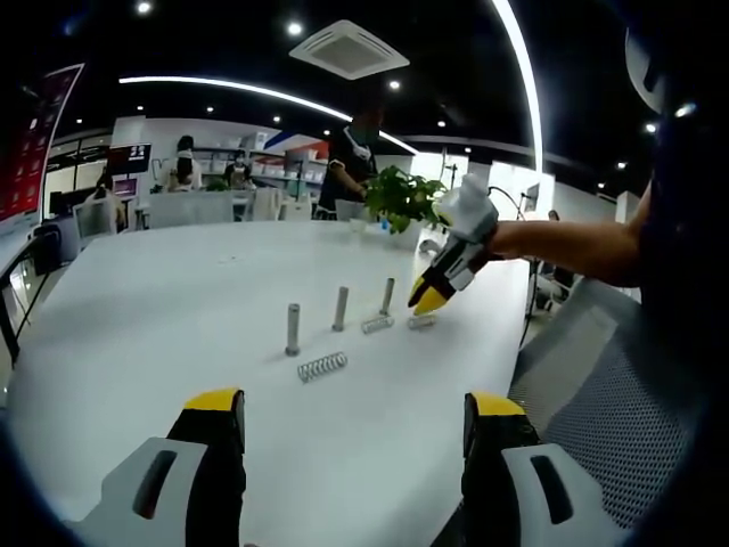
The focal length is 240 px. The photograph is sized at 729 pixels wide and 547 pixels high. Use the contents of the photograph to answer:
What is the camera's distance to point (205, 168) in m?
3.624

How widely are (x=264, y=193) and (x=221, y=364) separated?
293.1 cm

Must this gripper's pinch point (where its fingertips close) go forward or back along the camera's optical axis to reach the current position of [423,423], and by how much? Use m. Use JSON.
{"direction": "forward", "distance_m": 0.066}

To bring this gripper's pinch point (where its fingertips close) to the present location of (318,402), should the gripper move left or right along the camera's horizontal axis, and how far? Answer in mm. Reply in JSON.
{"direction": "left", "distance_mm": 40}

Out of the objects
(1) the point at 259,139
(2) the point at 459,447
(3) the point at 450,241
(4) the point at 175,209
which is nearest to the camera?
(2) the point at 459,447

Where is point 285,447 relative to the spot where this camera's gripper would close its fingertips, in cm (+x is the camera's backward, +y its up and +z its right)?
(-2.5, -6.0, -5.8)

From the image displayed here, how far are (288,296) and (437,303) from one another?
23.1cm

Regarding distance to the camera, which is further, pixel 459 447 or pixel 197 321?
pixel 197 321

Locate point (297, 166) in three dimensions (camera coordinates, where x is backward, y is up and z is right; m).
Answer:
(-4.025, 2.177, -1.171)

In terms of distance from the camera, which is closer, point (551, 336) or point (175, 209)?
point (551, 336)

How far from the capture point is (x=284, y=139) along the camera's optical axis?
167.74 inches

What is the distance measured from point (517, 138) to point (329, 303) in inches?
191.59

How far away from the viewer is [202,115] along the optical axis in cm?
305.8

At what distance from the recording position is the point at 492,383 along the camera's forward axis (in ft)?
0.783

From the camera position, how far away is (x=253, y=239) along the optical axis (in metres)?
0.732

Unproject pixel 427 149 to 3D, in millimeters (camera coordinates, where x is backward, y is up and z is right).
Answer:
(-4851, 3114, 1552)

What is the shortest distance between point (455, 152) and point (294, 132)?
3.525 m

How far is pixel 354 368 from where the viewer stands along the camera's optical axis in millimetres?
244

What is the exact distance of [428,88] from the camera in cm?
268.2

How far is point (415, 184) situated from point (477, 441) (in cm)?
88.6

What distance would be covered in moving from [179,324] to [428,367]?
315mm

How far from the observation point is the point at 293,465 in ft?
0.416

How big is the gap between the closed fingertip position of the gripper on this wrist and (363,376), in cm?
12.3

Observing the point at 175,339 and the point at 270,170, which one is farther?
the point at 270,170

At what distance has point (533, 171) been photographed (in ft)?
11.482

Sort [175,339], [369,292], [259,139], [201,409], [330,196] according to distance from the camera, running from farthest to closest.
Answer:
[259,139], [330,196], [369,292], [175,339], [201,409]

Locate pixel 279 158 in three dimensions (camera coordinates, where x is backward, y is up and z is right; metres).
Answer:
(-4.322, 2.580, -1.675)
